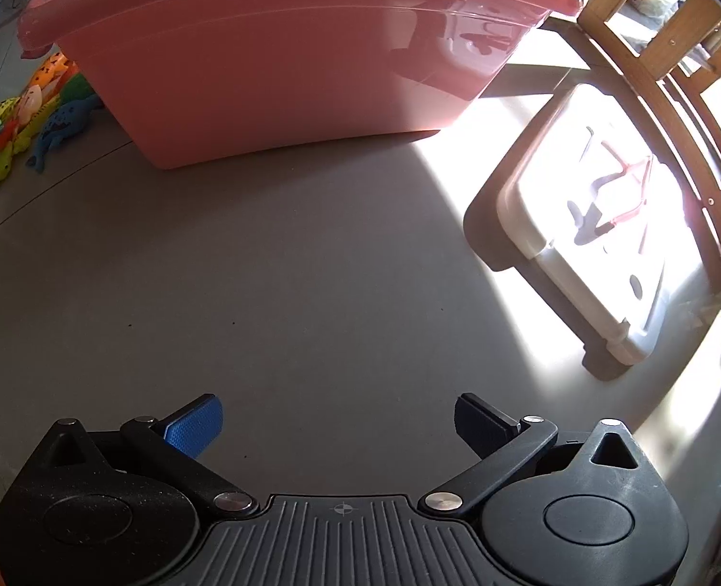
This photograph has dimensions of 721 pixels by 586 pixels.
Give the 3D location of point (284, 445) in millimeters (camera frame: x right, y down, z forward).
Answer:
(-42, 85, 185)

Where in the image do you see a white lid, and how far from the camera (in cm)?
(601, 232), 24.4 cm

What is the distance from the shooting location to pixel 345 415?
195mm

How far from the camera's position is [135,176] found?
208 mm

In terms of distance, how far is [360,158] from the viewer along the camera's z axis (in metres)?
0.238

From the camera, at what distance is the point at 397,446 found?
19.5 centimetres

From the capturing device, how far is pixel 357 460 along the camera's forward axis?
0.621 ft

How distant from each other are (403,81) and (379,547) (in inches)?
8.30

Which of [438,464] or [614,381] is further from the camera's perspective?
[614,381]

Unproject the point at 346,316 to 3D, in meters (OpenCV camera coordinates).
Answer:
(-0.008, 0.014, 0.209)

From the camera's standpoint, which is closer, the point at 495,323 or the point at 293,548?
the point at 293,548

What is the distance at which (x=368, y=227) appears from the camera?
22.5 centimetres

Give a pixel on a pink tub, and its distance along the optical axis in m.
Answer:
(280, 64), 0.145 m

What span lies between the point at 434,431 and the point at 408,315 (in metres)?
0.072

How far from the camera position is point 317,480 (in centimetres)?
18.3

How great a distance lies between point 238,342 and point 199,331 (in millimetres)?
25

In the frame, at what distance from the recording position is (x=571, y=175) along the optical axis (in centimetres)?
25.2

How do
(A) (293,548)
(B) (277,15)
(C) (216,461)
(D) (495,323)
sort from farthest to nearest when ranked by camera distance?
(D) (495,323)
(C) (216,461)
(B) (277,15)
(A) (293,548)

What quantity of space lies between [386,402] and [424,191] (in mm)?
142
